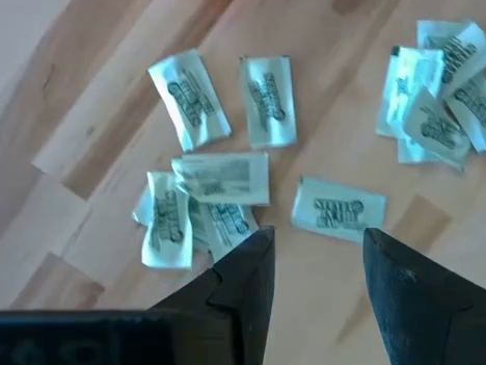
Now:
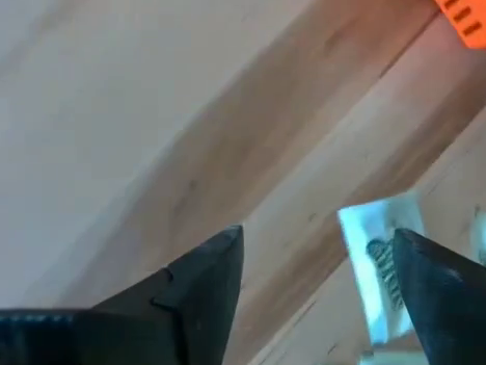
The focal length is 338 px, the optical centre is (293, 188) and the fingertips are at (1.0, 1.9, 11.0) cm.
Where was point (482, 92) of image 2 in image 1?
out of view
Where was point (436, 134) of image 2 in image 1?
[211, 10]
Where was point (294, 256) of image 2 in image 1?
[124, 104]
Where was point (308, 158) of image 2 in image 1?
[124, 42]
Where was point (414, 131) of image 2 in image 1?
[193, 14]
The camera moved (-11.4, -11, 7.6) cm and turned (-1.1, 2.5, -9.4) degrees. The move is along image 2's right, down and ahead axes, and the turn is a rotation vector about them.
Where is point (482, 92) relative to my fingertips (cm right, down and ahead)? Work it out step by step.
Same point in image 1: out of view, so can't triangulate
Depth: about 15.4 cm
Right of the camera = (x - centre x) * depth / focal length = (482 - 293) * 15.4 / 338 = 8.6 cm
Down from the camera = (y - centre y) * depth / focal length = (92 - 188) * 15.4 / 338 = -4.4 cm
From the fingertips = (right, down, depth) - fingertips = (8.6, -4.4, 15.4) - (1.0, 1.9, 11.0) = (7.6, -6.3, 4.4) cm
Between the fingers? no
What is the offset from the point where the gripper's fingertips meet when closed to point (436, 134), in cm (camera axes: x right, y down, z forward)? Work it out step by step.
Same point in image 1: (211, 10)
Lens distortion: small
With the camera's turn undone = (211, 10) rotated by (1.1, -2.5, 9.4) degrees = (226, -13)
Shift in x = 226 - 436 = -210 px
Pixels from centre = 226 - 293 = -67 px
Depth = (focal length * move right - pixels from centre * move ahead) / shift = (338 * (-11.4) - (-67) * 7.6) / (-210) = (-3853.2 - (-509.2)) / (-210) = -3344 / (-210) = 15.9 cm
Right of the camera = (x - centre x) * depth / focal length = (436 - 293) * 15.9 / 338 = 6.7 cm
Down from the camera = (y - centre y) * depth / focal length = (134 - 188) * 15.9 / 338 = -2.5 cm
From the fingertips = (right, down, depth) - fingertips = (6.7, -2.5, 15.9) - (1.0, 1.9, 11.0) = (5.7, -4.4, 4.9) cm
Between the fingers? no
